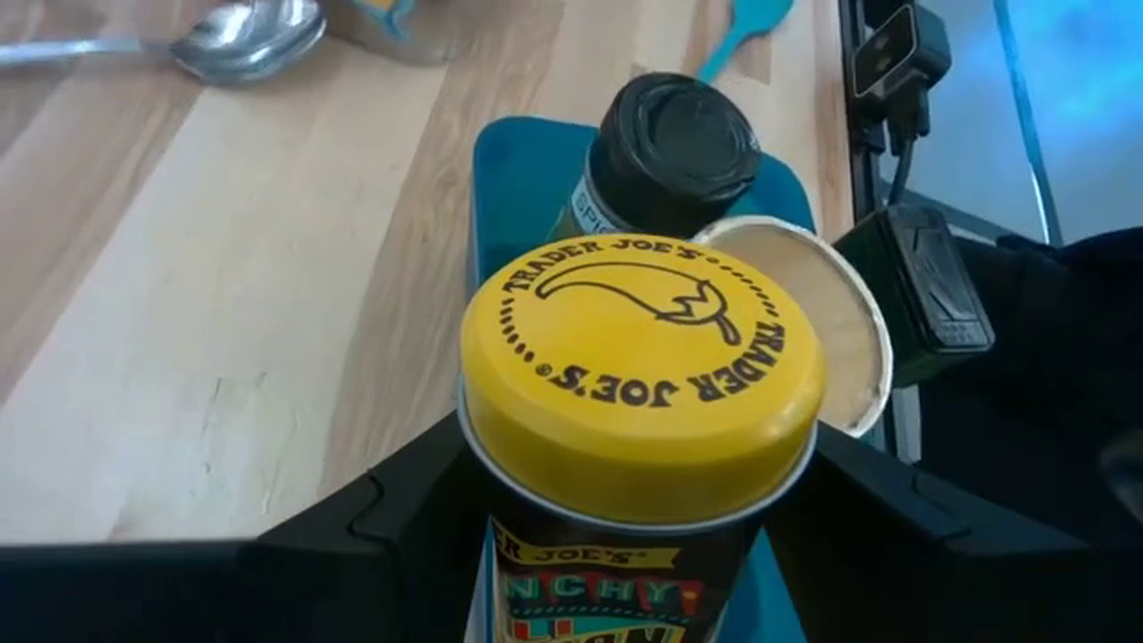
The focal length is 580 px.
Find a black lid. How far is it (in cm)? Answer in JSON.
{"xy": [675, 154], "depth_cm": 15.3}
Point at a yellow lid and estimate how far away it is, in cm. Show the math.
Pixel: (640, 350)
Endpoints: (462, 360), (821, 399)
Size in pixels = √((821 − 462)² + (399 − 360)²) = 361 px
True size ≈ 4.3 cm
Depth = focal length × true size / size in pixels = 580 × 4.3 / 361 = 6.9 cm
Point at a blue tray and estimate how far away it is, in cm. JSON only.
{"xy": [529, 152], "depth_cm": 20.7}
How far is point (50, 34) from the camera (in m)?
0.225
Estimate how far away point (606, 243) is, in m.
0.088
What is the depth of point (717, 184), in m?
0.152
